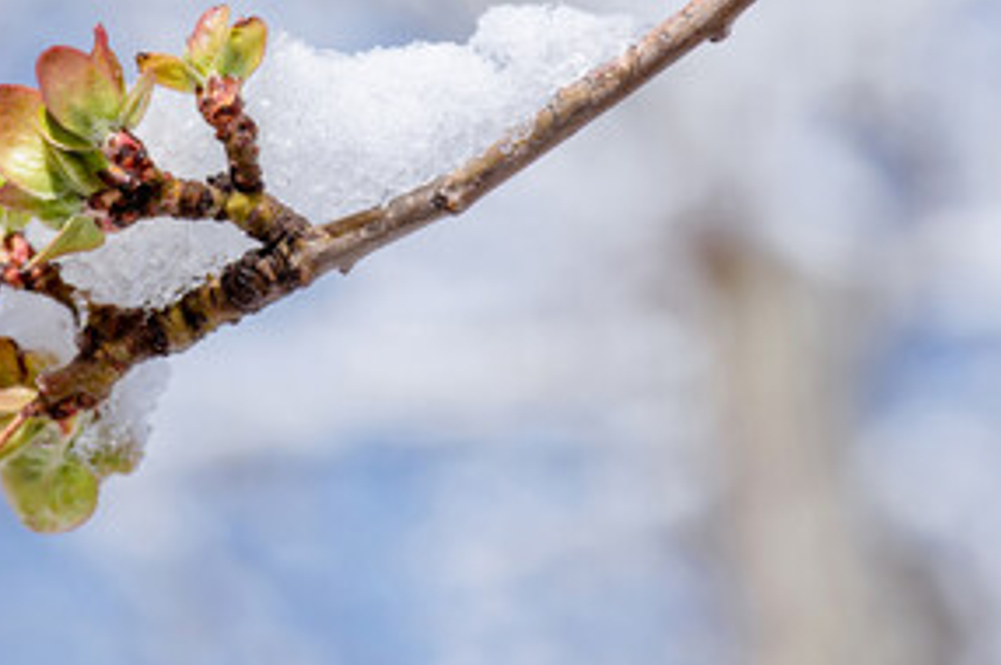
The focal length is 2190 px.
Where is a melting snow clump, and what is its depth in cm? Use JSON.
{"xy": [355, 134], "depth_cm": 19.2}
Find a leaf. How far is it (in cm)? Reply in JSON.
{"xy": [82, 89], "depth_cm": 17.6}
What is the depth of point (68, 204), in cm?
17.9
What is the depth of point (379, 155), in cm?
18.9
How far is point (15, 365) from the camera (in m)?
0.183
